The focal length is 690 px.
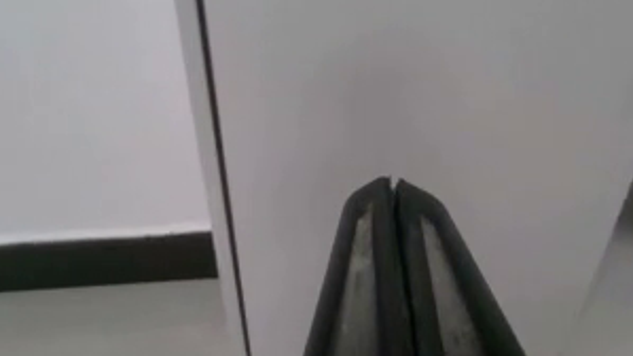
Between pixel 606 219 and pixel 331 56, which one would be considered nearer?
pixel 331 56

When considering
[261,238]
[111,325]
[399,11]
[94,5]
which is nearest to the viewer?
[399,11]

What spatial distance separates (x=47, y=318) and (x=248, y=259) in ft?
1.480

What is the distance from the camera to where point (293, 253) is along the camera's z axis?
1.283ft

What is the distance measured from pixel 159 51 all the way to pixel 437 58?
0.351m

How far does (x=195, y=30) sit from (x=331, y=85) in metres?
0.066

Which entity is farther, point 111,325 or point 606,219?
point 111,325

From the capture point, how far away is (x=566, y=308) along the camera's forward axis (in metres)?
0.464

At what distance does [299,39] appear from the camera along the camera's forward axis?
305 millimetres

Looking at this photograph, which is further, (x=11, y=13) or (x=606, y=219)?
(x=11, y=13)

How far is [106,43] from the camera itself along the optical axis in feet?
1.981

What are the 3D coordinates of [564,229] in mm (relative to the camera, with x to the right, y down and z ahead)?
(149, 31, 411)

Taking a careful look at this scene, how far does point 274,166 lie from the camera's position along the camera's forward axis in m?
0.349

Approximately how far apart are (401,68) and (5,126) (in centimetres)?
46.1

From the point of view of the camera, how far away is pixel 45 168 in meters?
0.684

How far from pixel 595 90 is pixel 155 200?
488 millimetres

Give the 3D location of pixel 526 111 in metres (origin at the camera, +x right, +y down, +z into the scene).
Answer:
(0.105, -0.033, 0.349)

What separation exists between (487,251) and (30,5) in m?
0.413

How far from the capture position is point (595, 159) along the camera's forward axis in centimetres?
37.6

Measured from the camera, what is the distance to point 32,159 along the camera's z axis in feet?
2.215

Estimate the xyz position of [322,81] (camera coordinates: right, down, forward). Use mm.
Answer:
(3, -43, 321)

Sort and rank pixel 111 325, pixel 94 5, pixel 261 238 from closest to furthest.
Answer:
1. pixel 261 238
2. pixel 94 5
3. pixel 111 325

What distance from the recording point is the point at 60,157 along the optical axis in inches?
26.68
